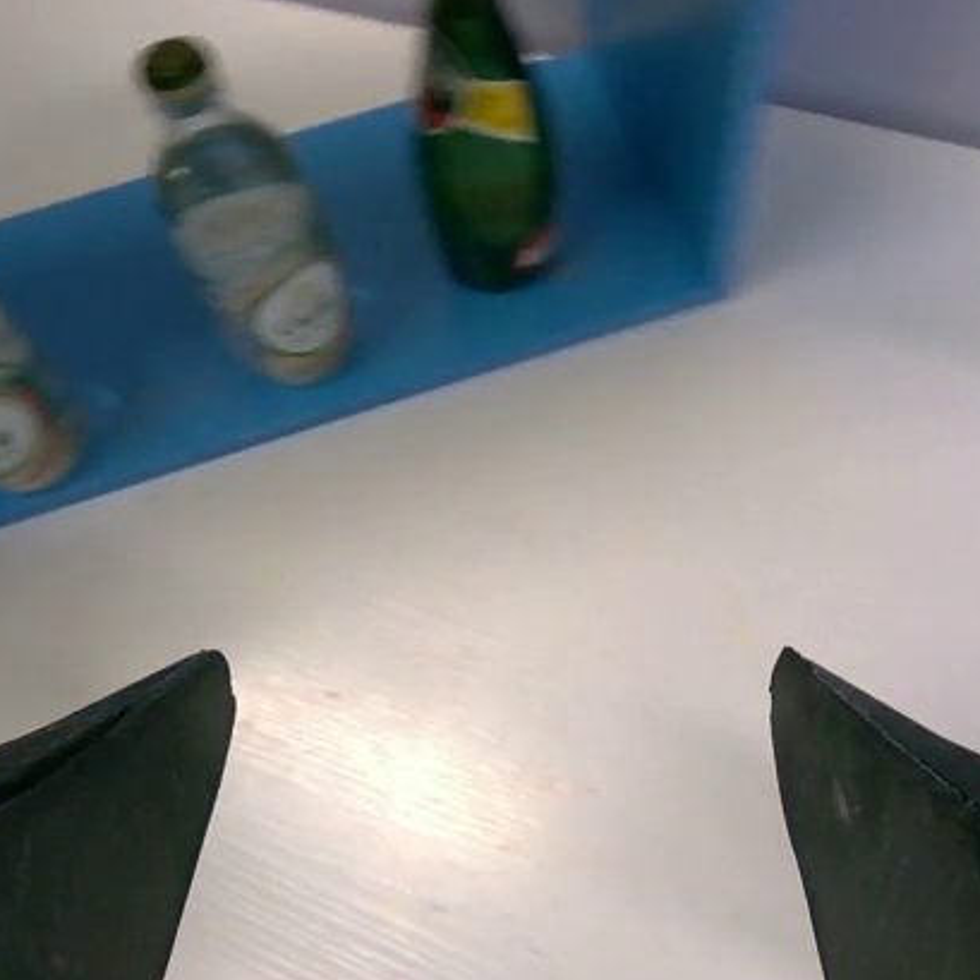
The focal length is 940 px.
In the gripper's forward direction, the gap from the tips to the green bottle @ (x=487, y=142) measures 32 cm.
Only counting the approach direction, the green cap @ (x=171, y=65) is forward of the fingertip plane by 27 cm.
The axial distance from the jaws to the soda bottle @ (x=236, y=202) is 27 cm.
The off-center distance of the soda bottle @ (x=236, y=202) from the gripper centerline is 12 cm to the left.
